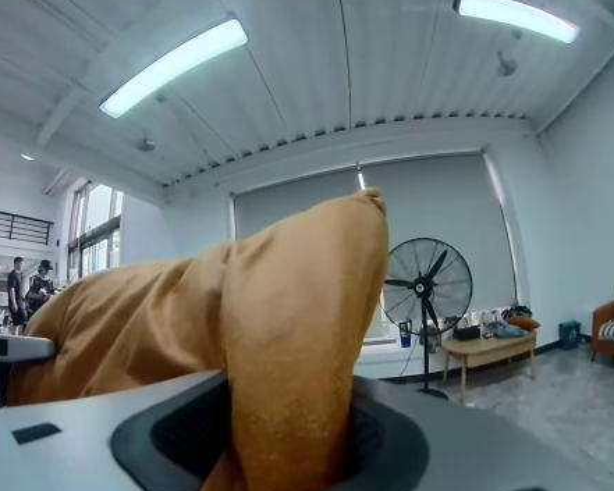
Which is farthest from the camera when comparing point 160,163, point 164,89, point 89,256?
point 89,256

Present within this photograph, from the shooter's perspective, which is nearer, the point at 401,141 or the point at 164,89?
the point at 164,89

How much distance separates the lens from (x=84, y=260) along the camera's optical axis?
3.607 meters

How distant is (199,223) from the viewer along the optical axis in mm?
2779

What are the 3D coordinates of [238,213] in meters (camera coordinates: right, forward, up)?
(-0.954, 2.871, 0.470)

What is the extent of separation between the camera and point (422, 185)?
2500 millimetres

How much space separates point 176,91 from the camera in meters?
1.444

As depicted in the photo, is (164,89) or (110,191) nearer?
(164,89)

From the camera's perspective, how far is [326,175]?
2.741 meters

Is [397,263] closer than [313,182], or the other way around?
[397,263]

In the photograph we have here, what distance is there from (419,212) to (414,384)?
1934mm

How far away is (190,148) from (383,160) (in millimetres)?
2400

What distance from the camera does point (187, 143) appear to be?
7.060 feet

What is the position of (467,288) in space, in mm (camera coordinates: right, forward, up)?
(1218, 1412, -291)

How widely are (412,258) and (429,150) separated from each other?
65.32 inches

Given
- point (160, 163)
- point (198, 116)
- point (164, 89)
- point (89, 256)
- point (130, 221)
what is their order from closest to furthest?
point (164, 89) → point (198, 116) → point (160, 163) → point (130, 221) → point (89, 256)

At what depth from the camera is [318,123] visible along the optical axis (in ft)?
7.600

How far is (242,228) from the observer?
2.814 m

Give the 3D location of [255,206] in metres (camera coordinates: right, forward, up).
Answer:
(-0.700, 2.841, 0.550)

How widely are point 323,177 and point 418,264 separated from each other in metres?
1.640

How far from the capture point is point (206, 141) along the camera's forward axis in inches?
87.03

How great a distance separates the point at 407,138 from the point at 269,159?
1713 millimetres

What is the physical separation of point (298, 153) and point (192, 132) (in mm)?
1268
